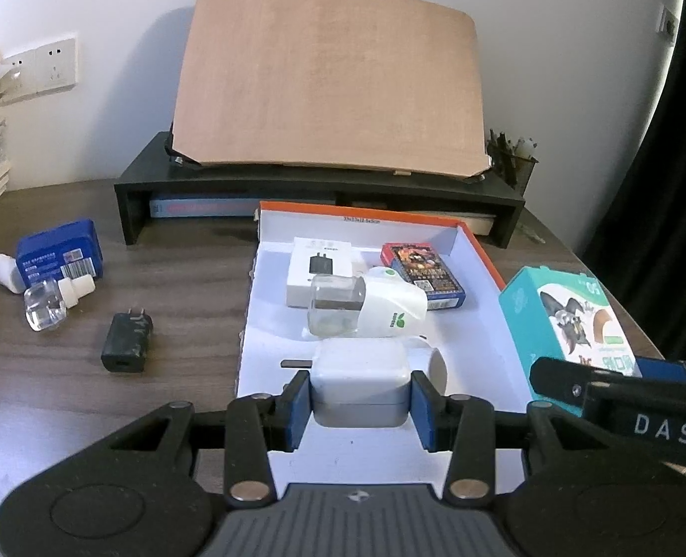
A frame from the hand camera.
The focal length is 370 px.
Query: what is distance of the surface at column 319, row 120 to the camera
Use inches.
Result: 15.6 inches
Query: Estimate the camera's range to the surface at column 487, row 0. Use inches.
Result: 17.6 inches
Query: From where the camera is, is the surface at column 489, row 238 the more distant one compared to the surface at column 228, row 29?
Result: yes
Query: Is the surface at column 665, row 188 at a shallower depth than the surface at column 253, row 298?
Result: no
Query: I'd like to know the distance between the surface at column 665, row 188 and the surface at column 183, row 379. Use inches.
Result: 34.7 inches
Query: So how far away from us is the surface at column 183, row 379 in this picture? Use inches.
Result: 9.9 inches
